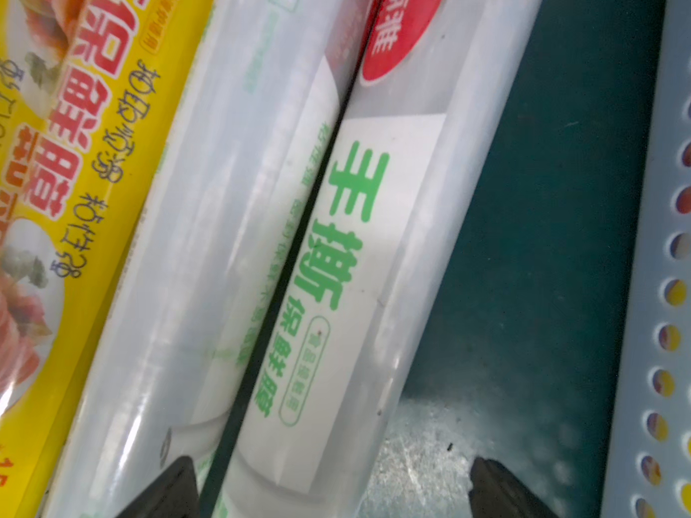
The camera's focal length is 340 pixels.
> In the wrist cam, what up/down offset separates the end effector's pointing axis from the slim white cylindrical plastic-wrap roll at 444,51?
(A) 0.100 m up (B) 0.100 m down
A
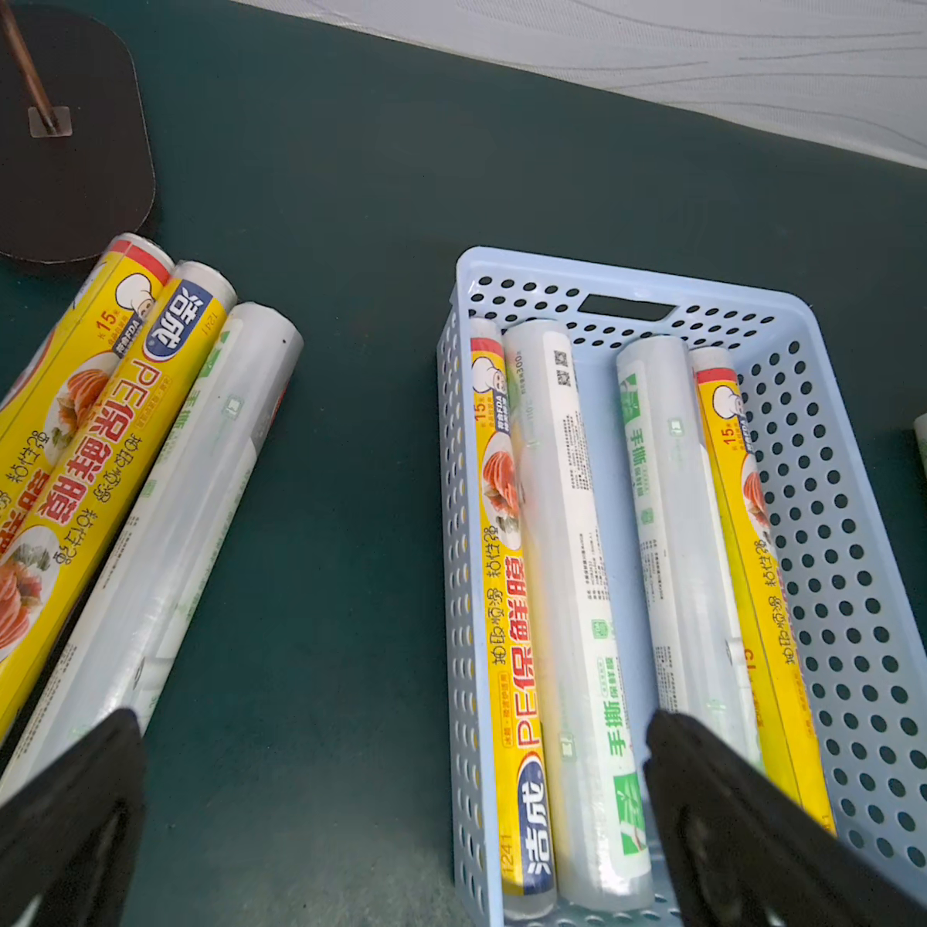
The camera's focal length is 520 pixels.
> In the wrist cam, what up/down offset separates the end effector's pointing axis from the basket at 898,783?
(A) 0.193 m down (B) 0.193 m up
A
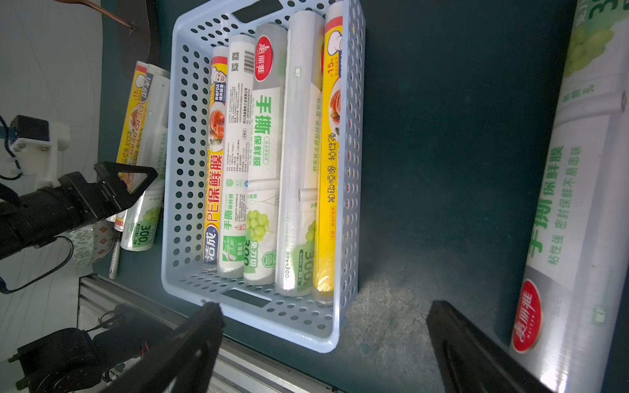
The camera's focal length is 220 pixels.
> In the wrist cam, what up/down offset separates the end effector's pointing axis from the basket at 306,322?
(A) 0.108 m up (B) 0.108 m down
B
